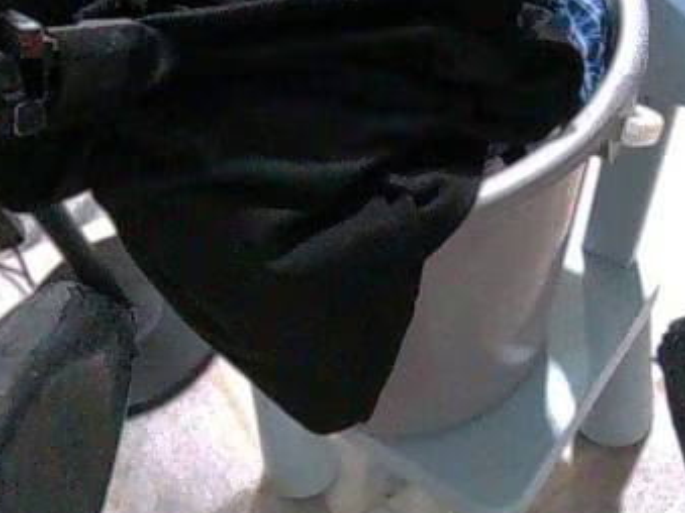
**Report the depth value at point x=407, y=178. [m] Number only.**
0.385

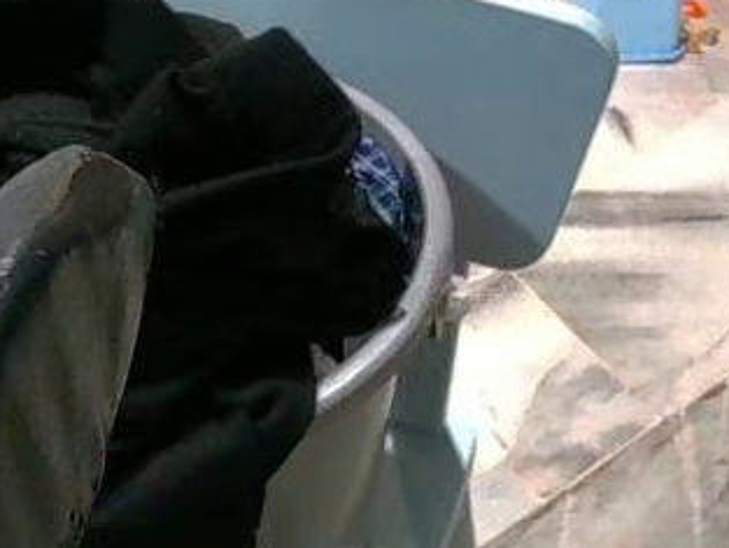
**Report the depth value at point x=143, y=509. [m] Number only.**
0.365

